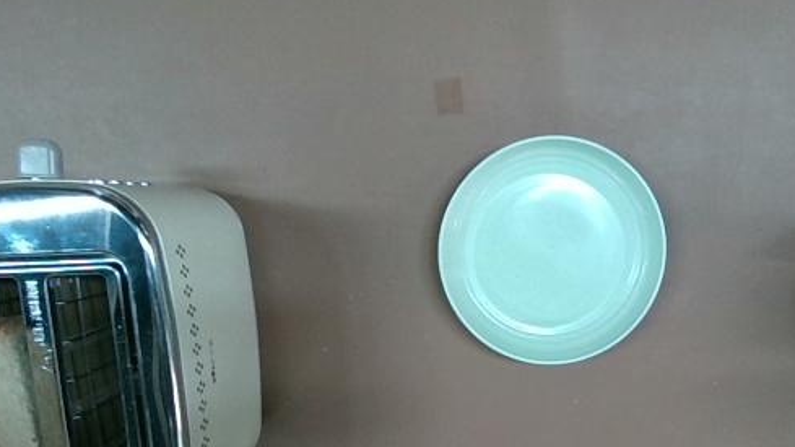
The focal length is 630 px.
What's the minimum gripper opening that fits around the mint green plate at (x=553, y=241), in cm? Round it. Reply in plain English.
The mint green plate at (x=553, y=241) is roughly 20cm across.
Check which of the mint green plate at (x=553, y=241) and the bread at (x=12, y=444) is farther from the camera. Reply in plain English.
Of the mint green plate at (x=553, y=241) and the bread at (x=12, y=444), the one with the larger depth is the mint green plate.
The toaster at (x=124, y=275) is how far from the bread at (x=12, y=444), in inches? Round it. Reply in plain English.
The estimated distance from the toaster at (x=124, y=275) to the bread at (x=12, y=444) is 5in.
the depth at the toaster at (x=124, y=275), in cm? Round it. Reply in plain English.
In this image, the depth of the toaster at (x=124, y=275) is roughly 38cm.
